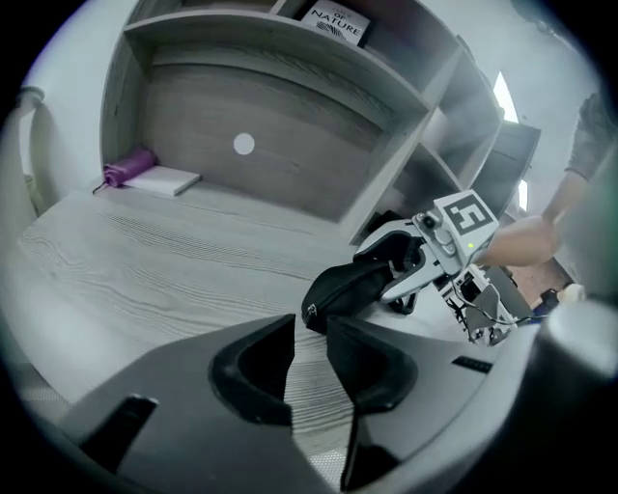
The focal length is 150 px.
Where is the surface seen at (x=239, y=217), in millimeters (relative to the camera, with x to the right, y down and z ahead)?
(-135, -55, 259)

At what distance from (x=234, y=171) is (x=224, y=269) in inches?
10.95

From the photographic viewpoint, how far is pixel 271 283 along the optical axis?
0.184 metres

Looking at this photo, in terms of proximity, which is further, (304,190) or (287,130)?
(304,190)

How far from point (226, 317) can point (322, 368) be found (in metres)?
0.112

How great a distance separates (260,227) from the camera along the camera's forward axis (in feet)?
0.866

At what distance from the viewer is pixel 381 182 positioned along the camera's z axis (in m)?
0.278

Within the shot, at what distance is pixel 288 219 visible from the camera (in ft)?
1.072

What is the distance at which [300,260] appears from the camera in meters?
0.240

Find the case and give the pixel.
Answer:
[349,285]

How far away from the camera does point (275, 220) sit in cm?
30.1

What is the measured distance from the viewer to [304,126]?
0.276 meters

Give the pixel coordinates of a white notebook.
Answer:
[165, 179]

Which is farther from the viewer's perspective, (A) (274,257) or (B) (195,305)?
(A) (274,257)

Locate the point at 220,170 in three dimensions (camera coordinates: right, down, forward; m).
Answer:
(-0.228, -0.192, 0.309)

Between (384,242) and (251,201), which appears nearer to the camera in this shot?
(384,242)

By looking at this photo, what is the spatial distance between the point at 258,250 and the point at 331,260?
135 millimetres

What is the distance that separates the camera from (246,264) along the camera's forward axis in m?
0.188

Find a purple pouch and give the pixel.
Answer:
[128, 165]

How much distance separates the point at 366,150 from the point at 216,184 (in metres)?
0.394
